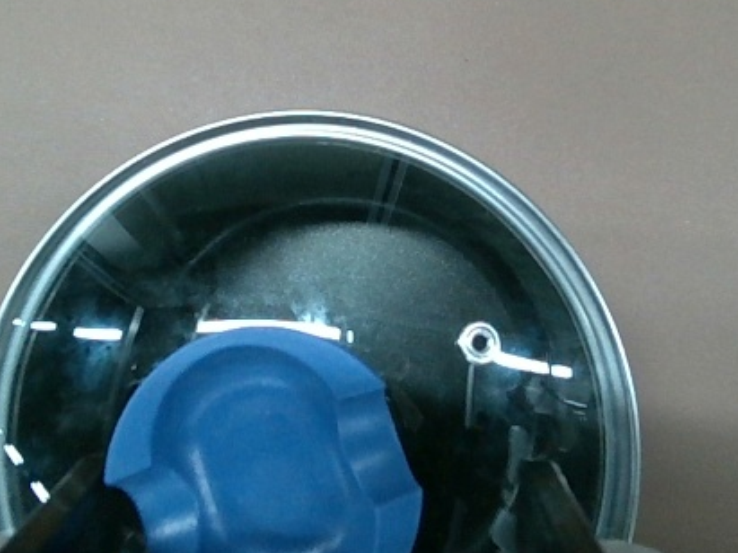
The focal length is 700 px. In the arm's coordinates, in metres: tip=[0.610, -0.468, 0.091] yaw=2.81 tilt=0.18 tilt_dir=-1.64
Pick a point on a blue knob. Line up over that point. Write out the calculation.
Blue knob: at (257, 458)
Spot straight below the gripper: (321, 473)
Offset right in the picture ≈ -0.008 m
Offset up in the picture ≈ 0.013 m
Picture right, in the arm's axes = (cos(yaw), sin(yaw)) = (cos(2.81), sin(2.81)) = (-0.946, 0.326)
Picture up, in the arm's axes = (-sin(yaw), cos(yaw)) = (-0.326, -0.946)
Move = offset right × picture right + offset up × picture up = -0.008 × (-0.946, 0.326) + 0.013 × (-0.326, -0.946) = (0.003, -0.015) m
Target = tip + move = (0.610, -0.468) + (0.003, -0.015) = (0.613, -0.483) m
Distance to move = √(0.003² + (-0.015)²) = 0.015 m
Lined up before moving (within 0.02 m)? 0.015 < 0.02, so yes
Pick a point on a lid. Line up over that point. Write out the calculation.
Lid: at (349, 230)
Spot straight below the gripper: (321, 473)
Offset right in the picture ≈ 0.004 m
Offset up in the picture ≈ 0.061 m
Picture right, in the arm's axes = (cos(yaw), sin(yaw)) = (cos(2.81), sin(2.81)) = (-0.946, 0.326)
Picture up, in the arm's axes = (-sin(yaw), cos(yaw)) = (-0.326, -0.946)
Move = offset right × picture right + offset up × picture up = 0.004 × (-0.946, 0.326) + 0.061 × (-0.326, -0.946) = (-0.024, -0.056) m
Target = tip + move = (0.610, -0.468) + (-0.024, -0.056) = (0.586, -0.524) m
Distance to move = √((-0.024)² + (-0.056)²) = 0.061 m
Lined up before moving (within 0.02 m)? 0.061 ≥ 0.02, so no
